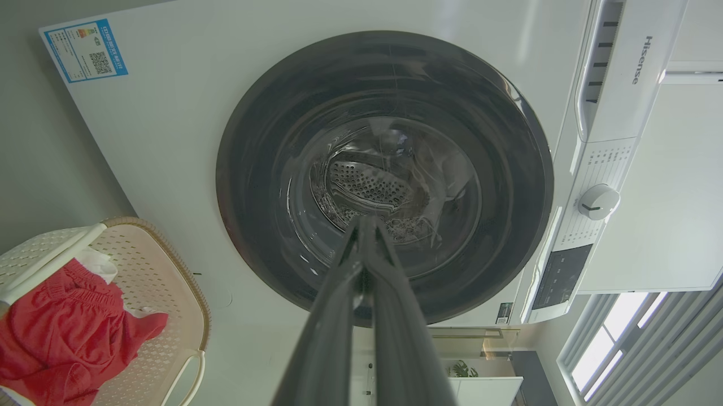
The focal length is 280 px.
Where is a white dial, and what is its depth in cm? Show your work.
Location: (601, 198)
Endpoints: (589, 217), (609, 186)
Apparent size = sqrt((609 - 589)^2 + (217 - 186)^2) = 37 px
Physical size: about 5.5 cm
Depth = focal length * physical size / apparent size = 280 * 5.5 / 37 = 41.6 cm
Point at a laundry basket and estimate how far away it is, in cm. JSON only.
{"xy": [154, 281], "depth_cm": 44.7}
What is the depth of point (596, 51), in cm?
30.4
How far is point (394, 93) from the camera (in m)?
0.334
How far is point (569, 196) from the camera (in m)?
0.423
